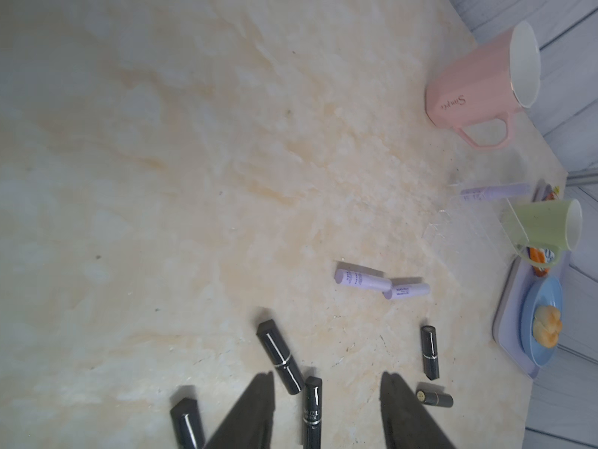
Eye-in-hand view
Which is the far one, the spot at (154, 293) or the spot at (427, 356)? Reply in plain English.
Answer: That would be the spot at (427, 356).
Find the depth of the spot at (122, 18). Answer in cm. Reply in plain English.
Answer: Roughly 19.8 centimetres from the viewpoint.
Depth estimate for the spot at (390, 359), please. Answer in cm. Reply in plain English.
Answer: 32.7 centimetres.
